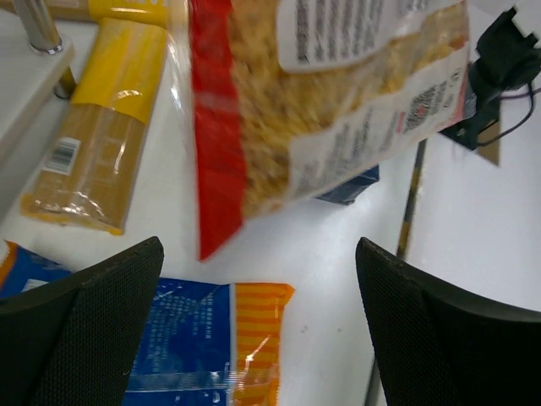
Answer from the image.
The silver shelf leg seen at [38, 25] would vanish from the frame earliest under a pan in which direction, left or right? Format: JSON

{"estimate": "right"}

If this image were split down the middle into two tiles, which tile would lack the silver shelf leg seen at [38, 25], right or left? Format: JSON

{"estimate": "right"}

